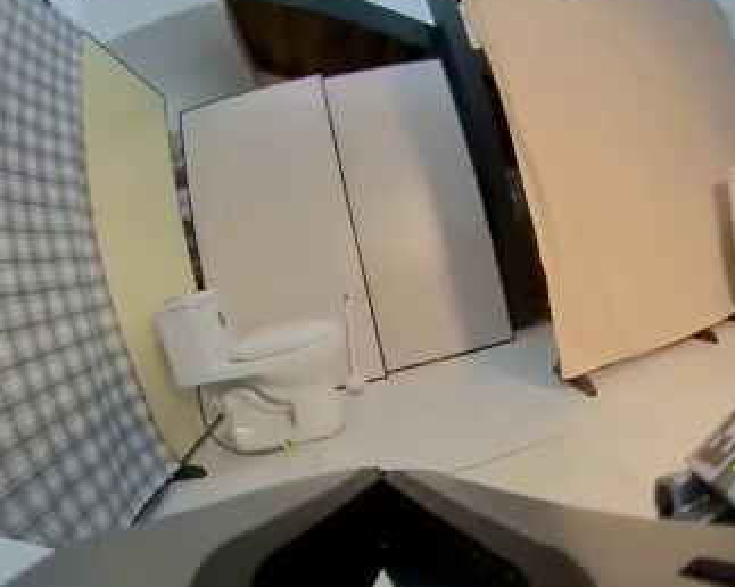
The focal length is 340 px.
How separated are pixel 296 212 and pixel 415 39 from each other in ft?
4.070

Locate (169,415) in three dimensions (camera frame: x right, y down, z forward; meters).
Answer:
(-0.770, 0.469, 1.179)

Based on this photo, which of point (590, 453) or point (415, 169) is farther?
point (415, 169)

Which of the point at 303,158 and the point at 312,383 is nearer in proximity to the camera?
the point at 312,383

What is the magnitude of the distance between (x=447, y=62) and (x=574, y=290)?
1.462m

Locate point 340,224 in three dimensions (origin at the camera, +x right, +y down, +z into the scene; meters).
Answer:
(-0.146, -0.376, 1.832)

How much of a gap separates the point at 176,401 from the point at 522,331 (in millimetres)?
1800

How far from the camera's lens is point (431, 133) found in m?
1.820

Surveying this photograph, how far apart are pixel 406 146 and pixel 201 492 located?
1.876m

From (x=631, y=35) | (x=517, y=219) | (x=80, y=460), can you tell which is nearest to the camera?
(x=80, y=460)

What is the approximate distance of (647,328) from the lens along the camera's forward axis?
1.105 metres

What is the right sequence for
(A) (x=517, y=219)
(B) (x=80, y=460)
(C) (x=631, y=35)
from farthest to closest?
(A) (x=517, y=219)
(C) (x=631, y=35)
(B) (x=80, y=460)

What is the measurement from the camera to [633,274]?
3.598 ft

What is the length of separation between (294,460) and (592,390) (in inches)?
42.58

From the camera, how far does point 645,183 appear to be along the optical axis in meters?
1.076

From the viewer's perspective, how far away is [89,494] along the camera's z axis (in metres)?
0.660

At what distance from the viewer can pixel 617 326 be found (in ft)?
3.646

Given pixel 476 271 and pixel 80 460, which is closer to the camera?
pixel 80 460

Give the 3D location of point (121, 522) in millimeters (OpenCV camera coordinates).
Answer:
(-692, 637, 728)

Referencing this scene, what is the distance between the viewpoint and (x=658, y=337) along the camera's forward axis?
1105 millimetres

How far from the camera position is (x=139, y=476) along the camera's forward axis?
887 mm

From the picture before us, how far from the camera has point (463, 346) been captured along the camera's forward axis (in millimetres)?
1872

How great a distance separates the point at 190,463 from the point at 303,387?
57.5cm
